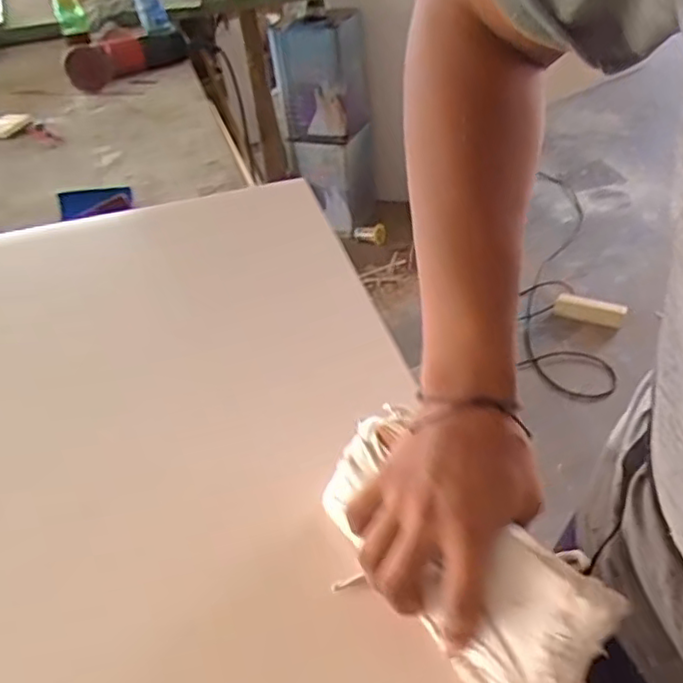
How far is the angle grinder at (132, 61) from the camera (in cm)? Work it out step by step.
Opposite edges: (66, 75), (183, 37)
Physical span ≈ 24.4 cm
Apparent span = √((183 − 66)² + (75 − 37)²) = 123 px
Focal length ≈ 660 px
Depth = focal length × physical span / apparent span = 660 × 24.4 / 123 = 130.9 cm
